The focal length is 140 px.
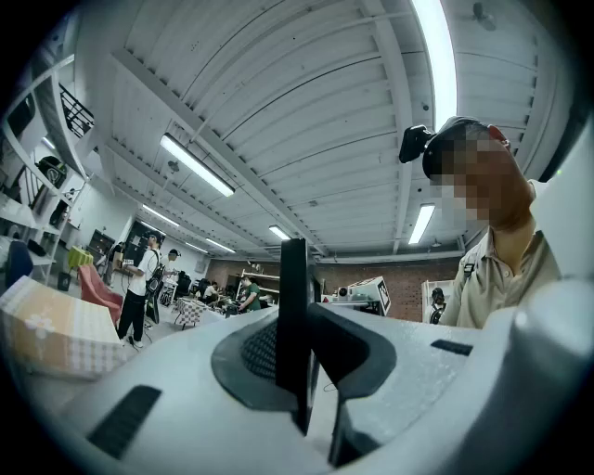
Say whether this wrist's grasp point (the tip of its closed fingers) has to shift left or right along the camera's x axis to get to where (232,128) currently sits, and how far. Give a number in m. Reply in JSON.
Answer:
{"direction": "left", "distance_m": 0.792}

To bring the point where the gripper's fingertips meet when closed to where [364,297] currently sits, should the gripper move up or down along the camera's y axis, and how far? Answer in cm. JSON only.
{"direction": "down", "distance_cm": 6.0}

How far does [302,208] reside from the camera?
2612 mm

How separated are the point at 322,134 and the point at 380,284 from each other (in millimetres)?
1603

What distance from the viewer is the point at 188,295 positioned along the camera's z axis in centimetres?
464.2

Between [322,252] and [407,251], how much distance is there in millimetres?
2379

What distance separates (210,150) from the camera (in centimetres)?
140.0

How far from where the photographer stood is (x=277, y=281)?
181.45 inches

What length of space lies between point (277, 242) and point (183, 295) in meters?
4.460

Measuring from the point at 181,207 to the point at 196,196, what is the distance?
3.862ft

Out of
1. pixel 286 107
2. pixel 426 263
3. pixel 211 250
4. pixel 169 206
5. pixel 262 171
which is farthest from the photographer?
pixel 211 250

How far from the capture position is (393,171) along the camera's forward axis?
59.53 inches

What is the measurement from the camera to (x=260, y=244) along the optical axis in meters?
4.617

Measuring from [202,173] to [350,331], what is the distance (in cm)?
217.7

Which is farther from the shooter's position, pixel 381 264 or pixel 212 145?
pixel 381 264

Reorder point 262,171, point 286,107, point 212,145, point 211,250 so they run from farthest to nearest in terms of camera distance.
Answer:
point 211,250, point 262,171, point 212,145, point 286,107

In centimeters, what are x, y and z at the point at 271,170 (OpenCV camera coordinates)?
(-39.6, -94.9, 189.1)

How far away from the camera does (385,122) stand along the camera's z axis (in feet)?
3.377

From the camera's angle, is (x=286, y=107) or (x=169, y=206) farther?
(x=169, y=206)

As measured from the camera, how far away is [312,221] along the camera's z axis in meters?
2.991

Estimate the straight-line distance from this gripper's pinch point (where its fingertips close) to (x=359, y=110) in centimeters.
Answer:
162.4

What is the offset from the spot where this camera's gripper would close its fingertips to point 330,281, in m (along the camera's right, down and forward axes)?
(0.941, 1.310, 3.897)

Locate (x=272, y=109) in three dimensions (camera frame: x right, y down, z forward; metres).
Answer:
(-0.267, -1.279, 1.111)

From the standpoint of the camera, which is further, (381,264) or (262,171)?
(381,264)

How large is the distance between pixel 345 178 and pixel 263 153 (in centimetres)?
116.0

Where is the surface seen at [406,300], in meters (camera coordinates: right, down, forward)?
(2.707, 1.629, 2.860)

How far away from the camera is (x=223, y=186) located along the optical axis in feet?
5.777
